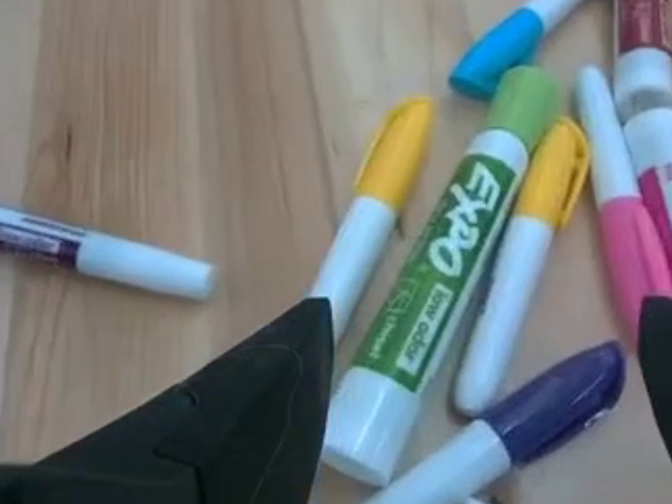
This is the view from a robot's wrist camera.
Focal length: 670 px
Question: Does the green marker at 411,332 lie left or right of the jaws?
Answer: left

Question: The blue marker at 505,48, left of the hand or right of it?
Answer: right

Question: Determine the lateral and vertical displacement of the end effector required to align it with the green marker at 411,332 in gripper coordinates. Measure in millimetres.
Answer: left: 13 millimetres / down: 21 millimetres

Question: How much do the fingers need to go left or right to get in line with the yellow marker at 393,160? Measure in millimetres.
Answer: left: 18 millimetres

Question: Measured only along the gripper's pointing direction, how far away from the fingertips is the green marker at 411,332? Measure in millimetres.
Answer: 30 millimetres

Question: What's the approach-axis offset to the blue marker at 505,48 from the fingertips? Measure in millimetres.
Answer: 111 millimetres

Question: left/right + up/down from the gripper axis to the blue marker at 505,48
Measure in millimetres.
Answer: right: 15 millimetres / up: 28 millimetres

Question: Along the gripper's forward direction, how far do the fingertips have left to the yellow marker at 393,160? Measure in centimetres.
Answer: 7.3 centimetres

